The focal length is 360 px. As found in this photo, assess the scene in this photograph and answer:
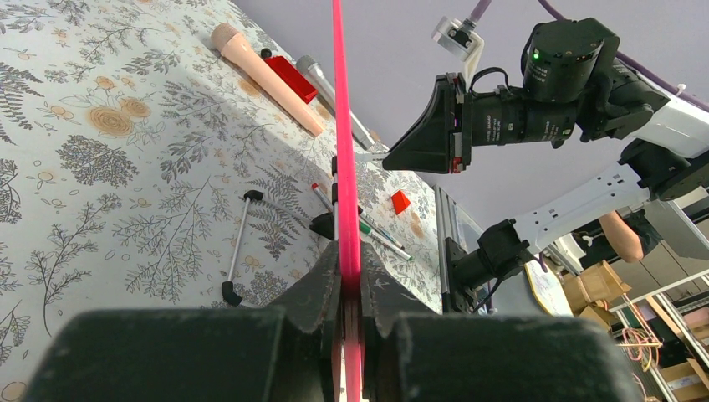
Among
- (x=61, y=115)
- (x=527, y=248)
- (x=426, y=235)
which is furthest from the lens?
(x=426, y=235)

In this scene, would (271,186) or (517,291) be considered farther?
(517,291)

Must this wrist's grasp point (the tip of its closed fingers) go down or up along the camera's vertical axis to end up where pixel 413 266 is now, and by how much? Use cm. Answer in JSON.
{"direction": "down", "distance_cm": 8.8}

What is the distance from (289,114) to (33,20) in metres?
0.342

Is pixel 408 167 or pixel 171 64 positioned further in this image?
pixel 171 64

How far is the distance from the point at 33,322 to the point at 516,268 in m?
0.628

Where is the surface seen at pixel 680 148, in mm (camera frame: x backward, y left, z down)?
(-471, -429, -74)

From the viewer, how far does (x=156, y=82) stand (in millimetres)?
447

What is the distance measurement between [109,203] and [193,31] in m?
0.388

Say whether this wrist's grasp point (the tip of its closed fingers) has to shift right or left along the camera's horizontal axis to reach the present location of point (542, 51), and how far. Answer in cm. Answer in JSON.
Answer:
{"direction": "right", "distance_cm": 16.6}

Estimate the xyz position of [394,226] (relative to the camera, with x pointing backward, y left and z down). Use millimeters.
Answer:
(-661, -69, 40)

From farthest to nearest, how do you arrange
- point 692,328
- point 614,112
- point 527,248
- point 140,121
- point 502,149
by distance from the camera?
point 692,328, point 502,149, point 527,248, point 140,121, point 614,112

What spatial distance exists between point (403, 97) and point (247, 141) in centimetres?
45.7

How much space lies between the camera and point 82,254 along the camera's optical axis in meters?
0.275

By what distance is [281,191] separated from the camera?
0.491 meters

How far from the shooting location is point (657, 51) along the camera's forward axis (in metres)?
0.705

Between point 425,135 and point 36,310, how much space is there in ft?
1.203

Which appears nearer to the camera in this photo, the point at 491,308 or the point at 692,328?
the point at 491,308

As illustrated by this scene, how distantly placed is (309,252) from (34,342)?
0.902ft

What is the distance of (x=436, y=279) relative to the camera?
0.654 m

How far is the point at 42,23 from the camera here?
378mm

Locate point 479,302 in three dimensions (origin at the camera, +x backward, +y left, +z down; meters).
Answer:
(-0.695, -0.239, 0.189)

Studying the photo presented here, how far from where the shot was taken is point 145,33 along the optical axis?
1.595ft

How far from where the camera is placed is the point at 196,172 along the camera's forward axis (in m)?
0.405

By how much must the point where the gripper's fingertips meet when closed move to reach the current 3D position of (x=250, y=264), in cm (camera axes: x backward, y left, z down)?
(-23.2, 11.0, 4.4)

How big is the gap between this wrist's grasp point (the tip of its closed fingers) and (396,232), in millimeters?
510

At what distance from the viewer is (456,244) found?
2.527ft
